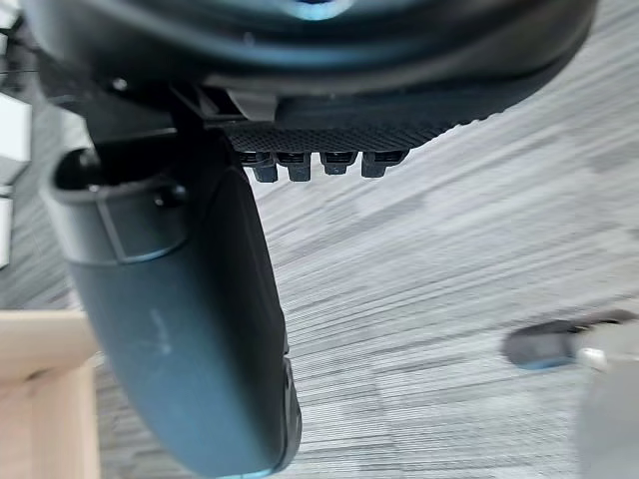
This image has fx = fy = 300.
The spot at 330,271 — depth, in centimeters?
70.3 centimeters.
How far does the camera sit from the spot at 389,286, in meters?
0.628 meters.
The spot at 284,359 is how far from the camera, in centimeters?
8.6 centimeters.
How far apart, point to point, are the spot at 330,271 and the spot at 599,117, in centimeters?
56.8 centimeters.
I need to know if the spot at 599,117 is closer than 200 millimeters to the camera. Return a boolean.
False
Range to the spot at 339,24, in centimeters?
4.2 centimeters.
